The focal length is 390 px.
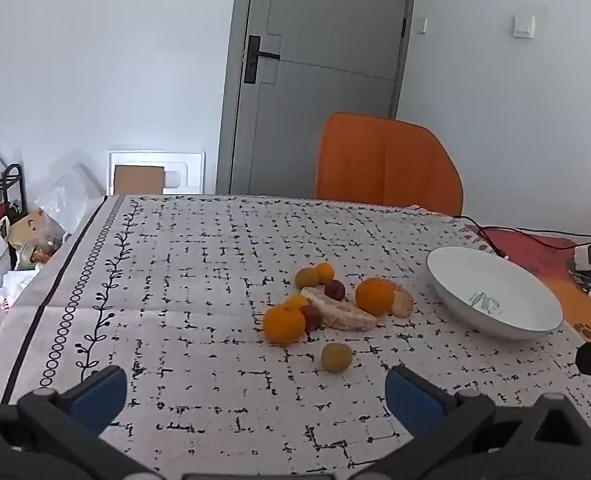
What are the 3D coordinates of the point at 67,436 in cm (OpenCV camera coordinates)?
(-4.5, 3.8, 6.1)

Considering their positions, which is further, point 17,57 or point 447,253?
point 17,57

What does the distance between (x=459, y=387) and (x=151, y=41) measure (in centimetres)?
178.4

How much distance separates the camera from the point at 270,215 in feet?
2.092

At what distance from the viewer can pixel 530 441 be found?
62 mm

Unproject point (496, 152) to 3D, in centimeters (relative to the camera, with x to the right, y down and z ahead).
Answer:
(73.8, -33.0, 128.0)

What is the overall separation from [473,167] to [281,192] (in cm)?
97.2

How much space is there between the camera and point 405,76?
185.8 cm

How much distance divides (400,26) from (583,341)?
184.2 cm

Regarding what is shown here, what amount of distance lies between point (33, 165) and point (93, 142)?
348 millimetres

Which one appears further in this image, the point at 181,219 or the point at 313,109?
the point at 313,109

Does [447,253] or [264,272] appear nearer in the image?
[264,272]

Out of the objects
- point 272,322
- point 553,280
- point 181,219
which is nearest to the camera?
point 272,322

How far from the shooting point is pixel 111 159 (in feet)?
5.559

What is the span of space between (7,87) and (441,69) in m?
2.023

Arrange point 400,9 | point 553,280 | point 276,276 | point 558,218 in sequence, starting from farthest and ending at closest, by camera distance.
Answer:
point 400,9, point 558,218, point 553,280, point 276,276

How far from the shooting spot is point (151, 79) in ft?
5.300

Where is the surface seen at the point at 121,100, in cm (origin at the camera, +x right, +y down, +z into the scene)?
(-78.7, -66.7, 161.7)

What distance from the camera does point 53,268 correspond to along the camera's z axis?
398 millimetres

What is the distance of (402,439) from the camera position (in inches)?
10.45

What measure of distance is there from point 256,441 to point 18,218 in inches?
74.25

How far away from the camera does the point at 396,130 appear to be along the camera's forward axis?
1.069m

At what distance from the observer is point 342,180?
948 millimetres
